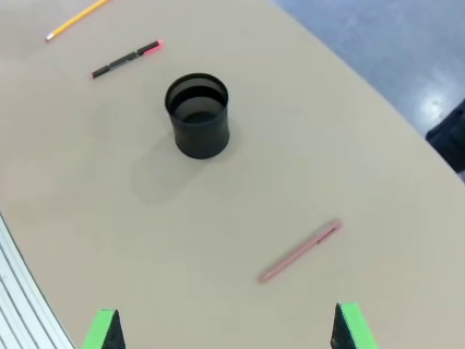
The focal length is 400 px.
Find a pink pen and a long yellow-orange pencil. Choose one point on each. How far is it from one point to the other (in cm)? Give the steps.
Pink pen: at (334, 224), depth: about 53.5 cm
Long yellow-orange pencil: at (84, 13), depth: about 68.9 cm
Difference across the image: about 58.6 cm
Depth difference = 68.9 - 53.5 = 15.4 cm
Total distance = sqrt(difference across the image^2 + depth difference^2) = sqrt(58.6^2 + 15.4^2) = 60.6 cm
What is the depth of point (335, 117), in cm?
59.6
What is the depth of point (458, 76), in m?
1.75
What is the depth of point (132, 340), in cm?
49.7
